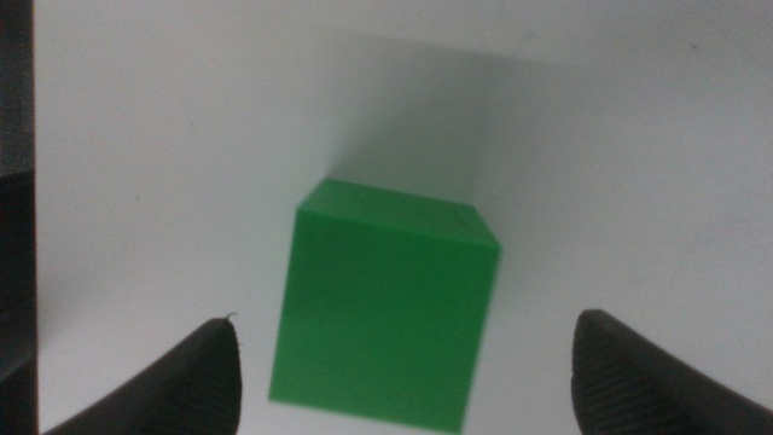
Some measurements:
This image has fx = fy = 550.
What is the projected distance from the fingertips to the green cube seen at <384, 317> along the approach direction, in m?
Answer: 0.013
